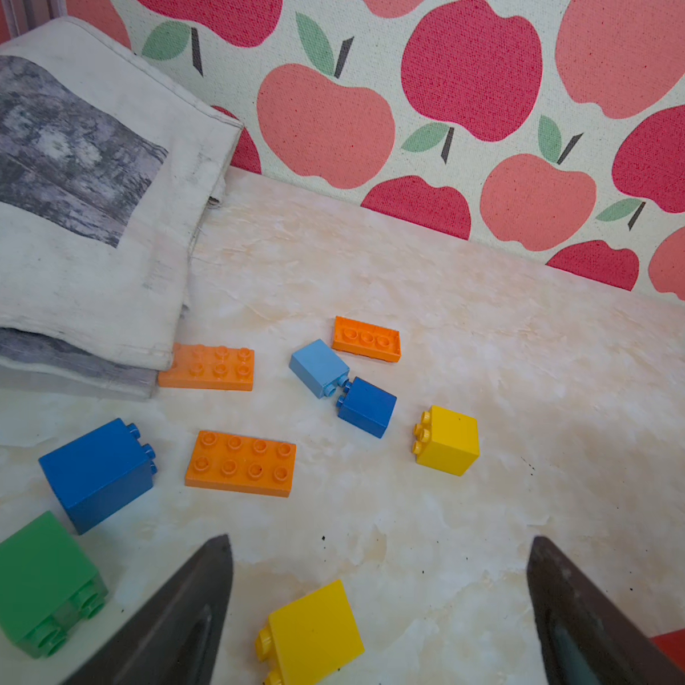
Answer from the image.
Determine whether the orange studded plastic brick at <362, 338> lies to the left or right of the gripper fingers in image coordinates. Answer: left
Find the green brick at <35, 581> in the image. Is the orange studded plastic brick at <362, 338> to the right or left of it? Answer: right
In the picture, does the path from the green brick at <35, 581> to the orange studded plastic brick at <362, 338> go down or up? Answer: up
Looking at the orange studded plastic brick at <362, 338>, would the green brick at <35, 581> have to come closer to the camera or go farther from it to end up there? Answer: farther
